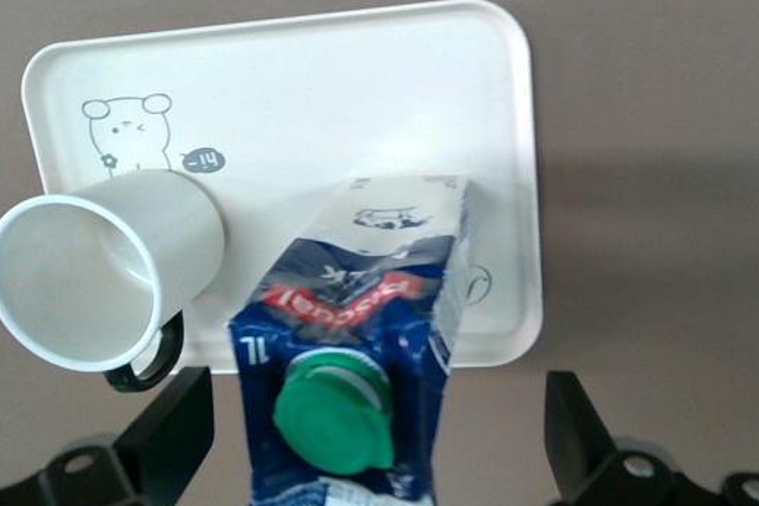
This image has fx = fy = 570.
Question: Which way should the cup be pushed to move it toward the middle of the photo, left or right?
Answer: Right.

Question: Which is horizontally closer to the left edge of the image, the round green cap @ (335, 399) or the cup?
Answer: The cup.

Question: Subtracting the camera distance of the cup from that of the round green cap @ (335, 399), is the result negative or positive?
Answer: Negative.

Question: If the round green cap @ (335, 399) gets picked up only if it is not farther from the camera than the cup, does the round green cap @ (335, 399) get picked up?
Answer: Yes.

